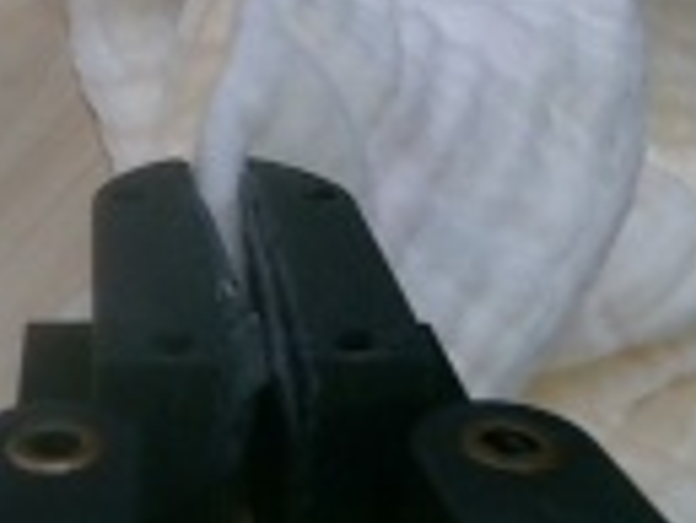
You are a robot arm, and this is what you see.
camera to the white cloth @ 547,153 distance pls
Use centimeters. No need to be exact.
16cm
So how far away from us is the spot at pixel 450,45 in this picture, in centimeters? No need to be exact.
17cm
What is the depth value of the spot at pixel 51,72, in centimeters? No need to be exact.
22cm
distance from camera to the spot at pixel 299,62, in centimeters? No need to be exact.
14cm
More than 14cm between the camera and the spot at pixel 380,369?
No
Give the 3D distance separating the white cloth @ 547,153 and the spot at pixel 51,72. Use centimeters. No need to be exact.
10cm
